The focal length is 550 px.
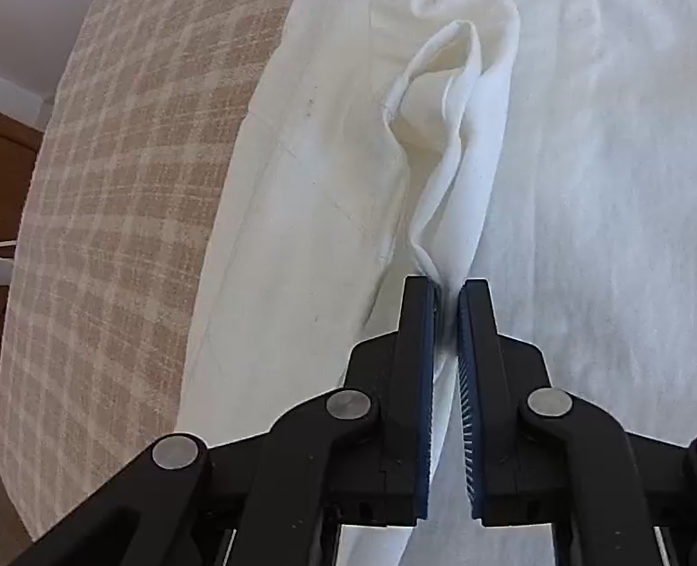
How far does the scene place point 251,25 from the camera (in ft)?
0.778

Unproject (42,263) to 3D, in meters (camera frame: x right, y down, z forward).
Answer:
(-0.225, -0.002, 0.365)

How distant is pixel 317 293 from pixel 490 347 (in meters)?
0.063

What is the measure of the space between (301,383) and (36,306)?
300mm

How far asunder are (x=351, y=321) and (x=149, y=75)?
0.240 meters

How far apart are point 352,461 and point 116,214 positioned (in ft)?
0.826

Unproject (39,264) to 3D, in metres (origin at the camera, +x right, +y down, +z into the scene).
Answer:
(-0.233, -0.002, 0.372)

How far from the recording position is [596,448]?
67mm

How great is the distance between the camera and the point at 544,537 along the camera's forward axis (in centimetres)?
10.8

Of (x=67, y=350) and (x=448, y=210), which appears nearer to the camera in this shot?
(x=448, y=210)

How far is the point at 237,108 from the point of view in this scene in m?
0.224

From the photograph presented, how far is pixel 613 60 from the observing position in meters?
0.114

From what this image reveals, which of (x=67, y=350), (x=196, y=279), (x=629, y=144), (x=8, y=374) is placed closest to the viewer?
(x=629, y=144)

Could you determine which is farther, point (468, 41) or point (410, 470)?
point (468, 41)

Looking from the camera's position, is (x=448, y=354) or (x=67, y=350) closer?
(x=448, y=354)

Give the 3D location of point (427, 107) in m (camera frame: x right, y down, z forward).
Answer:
(0.018, -0.041, 0.125)

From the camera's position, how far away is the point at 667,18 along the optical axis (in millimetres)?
106

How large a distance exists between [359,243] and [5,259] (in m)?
0.848

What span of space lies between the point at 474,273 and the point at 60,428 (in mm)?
298

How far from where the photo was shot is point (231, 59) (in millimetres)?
239

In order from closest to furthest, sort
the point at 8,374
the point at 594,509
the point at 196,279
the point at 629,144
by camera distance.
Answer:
the point at 594,509, the point at 629,144, the point at 196,279, the point at 8,374

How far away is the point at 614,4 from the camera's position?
0.115 m

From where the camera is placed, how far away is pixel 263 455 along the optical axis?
7.5 cm
